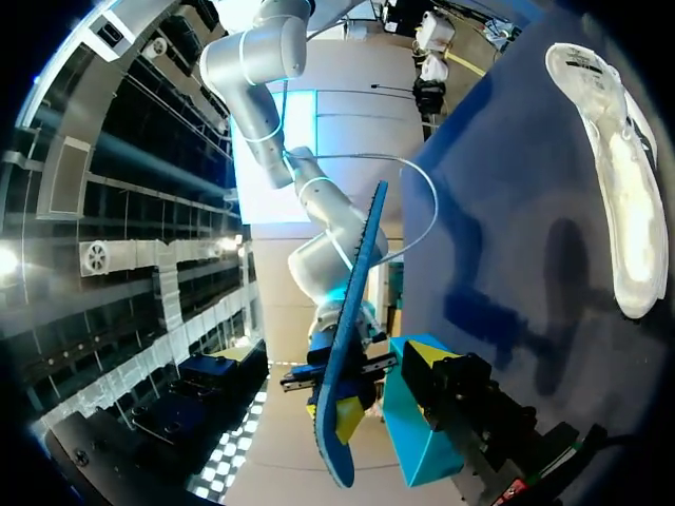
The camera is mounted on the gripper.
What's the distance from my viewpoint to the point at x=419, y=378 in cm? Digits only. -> 9
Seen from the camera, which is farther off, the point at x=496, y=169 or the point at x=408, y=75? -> point at x=408, y=75
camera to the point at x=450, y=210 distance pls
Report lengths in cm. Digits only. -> 54
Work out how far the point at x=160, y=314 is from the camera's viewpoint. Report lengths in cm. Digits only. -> 331
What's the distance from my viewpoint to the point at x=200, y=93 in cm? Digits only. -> 350
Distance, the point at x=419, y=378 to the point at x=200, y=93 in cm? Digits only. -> 621
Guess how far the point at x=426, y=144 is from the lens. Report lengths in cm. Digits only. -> 65
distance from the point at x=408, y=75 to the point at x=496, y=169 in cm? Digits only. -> 245
